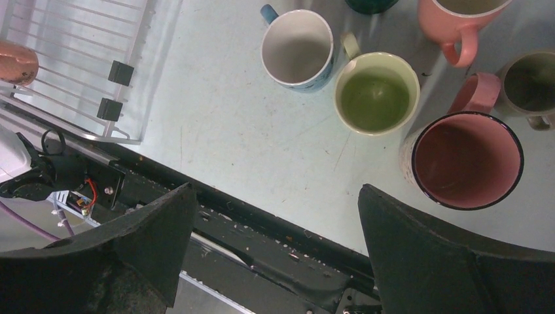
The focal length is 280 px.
To reach the pale green mug seen at (x=376, y=85), the hand has to go right.
In the left-right direction, the pink mug seen at (x=461, y=156) is displaced from the claw by 22.5 cm right.
Depth-wise, along the approach, the pale green mug seen at (x=376, y=85) lies in front of the fingers by 22.5 cm.
Depth-wise, along the approach, the pink mug seen at (x=461, y=156) lies in front of the fingers by 13.5 cm.
